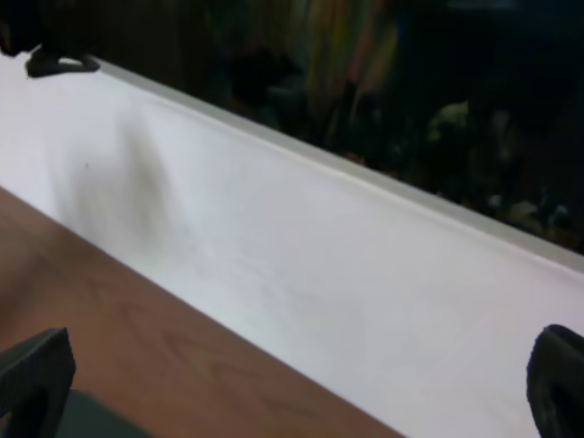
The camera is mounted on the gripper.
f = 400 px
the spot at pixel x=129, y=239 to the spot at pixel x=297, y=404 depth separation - 168 millimetres
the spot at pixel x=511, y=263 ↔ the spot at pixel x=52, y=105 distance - 927 millimetres
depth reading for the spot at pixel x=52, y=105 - 829 millimetres
